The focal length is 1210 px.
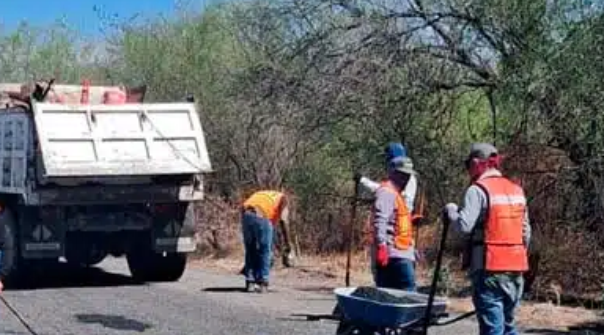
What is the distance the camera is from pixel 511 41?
1376cm

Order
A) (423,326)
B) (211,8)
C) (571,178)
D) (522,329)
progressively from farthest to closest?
(211,8) > (571,178) > (522,329) > (423,326)

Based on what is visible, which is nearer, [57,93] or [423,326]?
[423,326]

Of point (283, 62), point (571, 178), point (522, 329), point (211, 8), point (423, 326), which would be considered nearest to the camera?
point (423, 326)

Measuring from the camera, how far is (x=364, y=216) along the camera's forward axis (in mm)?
18297

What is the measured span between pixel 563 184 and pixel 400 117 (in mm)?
2464

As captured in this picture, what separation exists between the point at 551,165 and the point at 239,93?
5282 millimetres

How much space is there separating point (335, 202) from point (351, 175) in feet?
4.53

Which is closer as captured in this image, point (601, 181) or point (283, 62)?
point (601, 181)

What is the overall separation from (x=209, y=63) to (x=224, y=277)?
8261mm

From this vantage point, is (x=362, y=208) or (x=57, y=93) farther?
(x=362, y=208)

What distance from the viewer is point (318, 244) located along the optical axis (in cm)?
1865

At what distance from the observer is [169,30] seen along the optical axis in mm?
24990

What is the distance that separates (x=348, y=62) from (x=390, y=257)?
20.4 ft

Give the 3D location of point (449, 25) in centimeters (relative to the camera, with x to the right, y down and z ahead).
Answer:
(176, -170, 1473)

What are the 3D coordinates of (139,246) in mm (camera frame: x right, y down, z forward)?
(-1971, 951, 14546)

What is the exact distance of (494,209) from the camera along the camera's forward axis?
24.3ft

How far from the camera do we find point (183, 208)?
14.5 m

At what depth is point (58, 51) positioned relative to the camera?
109ft

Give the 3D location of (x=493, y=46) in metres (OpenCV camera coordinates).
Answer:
(2.20, -1.39, 14.17)

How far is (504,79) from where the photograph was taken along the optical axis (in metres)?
13.7

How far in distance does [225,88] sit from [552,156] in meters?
7.37

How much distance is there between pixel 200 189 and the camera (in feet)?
47.6
